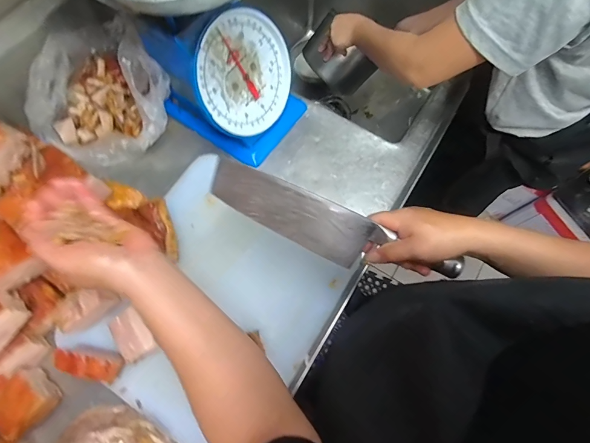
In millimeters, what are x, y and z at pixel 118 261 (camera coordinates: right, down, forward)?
(-176, 39, 343)

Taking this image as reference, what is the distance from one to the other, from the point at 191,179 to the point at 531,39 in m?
0.54

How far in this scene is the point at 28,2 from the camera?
589 millimetres

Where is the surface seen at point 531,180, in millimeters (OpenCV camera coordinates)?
(467, -81, 680)

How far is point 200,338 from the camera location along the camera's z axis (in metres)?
0.37

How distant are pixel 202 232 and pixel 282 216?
194 mm

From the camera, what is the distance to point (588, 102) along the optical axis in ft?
1.82

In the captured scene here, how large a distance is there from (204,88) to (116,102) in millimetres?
224

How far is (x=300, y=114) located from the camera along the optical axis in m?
0.70

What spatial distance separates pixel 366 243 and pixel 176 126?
469mm

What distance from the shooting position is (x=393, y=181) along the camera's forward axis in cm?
65.3

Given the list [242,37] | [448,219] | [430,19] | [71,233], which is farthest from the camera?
[430,19]

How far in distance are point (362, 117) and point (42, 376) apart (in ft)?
3.32

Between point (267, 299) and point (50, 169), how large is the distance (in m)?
0.41

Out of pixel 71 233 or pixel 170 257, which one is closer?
pixel 71 233

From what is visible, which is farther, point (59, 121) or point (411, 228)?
point (59, 121)

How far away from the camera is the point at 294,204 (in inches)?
17.17

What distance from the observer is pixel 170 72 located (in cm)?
59.7

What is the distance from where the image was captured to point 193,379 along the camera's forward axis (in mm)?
361

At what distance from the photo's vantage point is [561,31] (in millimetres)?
427

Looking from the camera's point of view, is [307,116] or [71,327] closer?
[71,327]

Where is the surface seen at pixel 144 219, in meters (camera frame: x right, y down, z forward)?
(-0.236, -0.003, 0.540)

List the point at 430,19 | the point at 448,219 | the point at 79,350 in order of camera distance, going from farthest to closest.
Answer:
the point at 430,19 > the point at 79,350 > the point at 448,219
